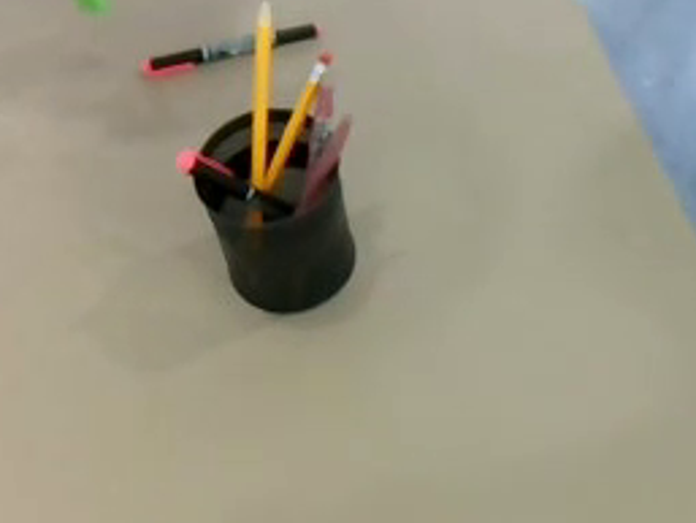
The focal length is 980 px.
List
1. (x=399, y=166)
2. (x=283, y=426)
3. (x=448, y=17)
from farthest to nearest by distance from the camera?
(x=448, y=17) > (x=399, y=166) > (x=283, y=426)

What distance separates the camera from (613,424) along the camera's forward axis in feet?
1.79

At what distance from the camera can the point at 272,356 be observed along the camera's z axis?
1.948 feet

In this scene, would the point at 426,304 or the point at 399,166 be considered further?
the point at 399,166

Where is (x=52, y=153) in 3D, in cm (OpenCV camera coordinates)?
(-21.7, -8.0, 70.0)

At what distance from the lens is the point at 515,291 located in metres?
0.60

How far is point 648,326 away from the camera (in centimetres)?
57.6

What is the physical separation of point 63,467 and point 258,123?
234 millimetres

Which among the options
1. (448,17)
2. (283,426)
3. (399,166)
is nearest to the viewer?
(283,426)

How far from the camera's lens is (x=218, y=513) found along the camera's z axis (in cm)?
54.5

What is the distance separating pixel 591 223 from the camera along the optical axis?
24.38 inches

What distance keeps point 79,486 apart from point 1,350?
11.4 cm

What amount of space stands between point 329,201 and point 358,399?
118 mm

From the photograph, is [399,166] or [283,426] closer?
[283,426]

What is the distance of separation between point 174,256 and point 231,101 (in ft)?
0.43

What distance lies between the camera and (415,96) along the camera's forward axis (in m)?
0.69

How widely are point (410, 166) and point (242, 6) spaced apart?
21.2 cm

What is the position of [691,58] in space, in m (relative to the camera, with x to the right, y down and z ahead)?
(0.709, -0.435, 1.946)

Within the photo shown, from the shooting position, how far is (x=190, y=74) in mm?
726

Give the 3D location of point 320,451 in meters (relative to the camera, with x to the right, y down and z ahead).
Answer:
(-0.017, 0.108, 0.558)

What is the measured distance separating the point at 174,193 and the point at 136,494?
0.21 meters

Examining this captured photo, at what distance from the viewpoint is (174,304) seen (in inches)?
24.45
